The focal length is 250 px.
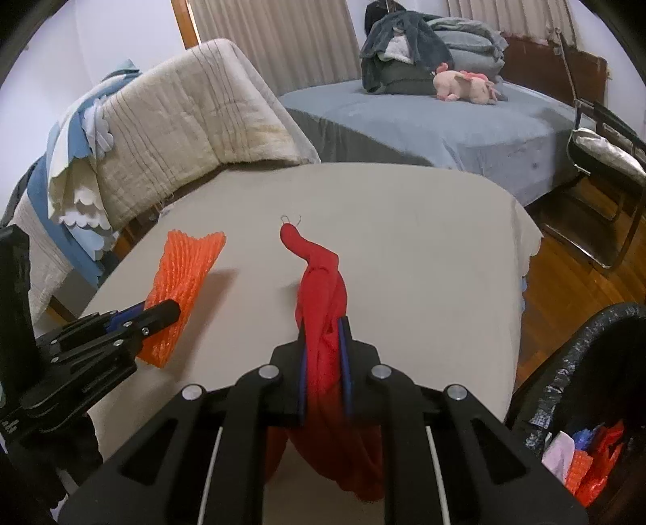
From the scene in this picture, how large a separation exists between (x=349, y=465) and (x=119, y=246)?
2.00m

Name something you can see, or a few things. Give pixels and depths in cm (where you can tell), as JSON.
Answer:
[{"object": "red cloth", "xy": [321, 291], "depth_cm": 12.1}, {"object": "black-lined trash bin", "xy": [586, 364]}]

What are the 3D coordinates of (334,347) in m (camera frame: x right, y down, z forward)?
(0.004, 0.034, 0.099)

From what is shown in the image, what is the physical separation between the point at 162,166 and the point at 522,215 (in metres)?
0.62

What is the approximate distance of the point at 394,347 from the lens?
166 mm

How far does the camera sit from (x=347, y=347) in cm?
9.3

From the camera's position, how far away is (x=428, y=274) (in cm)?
20.1

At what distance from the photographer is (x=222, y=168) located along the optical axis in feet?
1.60

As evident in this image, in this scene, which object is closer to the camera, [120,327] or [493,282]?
[120,327]

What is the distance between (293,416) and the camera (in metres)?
0.06

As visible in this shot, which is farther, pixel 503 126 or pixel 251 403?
pixel 503 126

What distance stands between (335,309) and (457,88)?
116.5 centimetres

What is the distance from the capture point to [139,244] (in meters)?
0.38

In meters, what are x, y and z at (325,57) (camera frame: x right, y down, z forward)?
(0.013, -2.032, 1.802)

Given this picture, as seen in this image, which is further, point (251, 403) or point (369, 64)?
point (369, 64)

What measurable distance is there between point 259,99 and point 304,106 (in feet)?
3.31

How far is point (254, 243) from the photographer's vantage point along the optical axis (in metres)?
0.28

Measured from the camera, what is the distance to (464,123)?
1.829 feet
